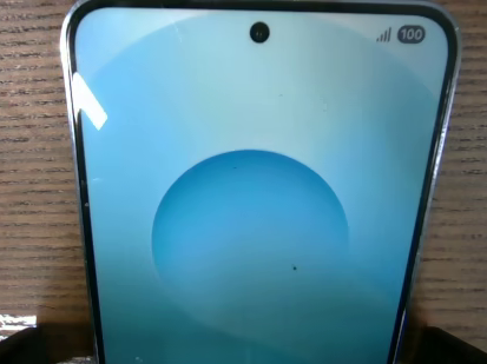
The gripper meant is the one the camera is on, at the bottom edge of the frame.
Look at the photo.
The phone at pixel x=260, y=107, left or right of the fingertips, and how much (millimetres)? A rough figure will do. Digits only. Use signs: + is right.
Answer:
6
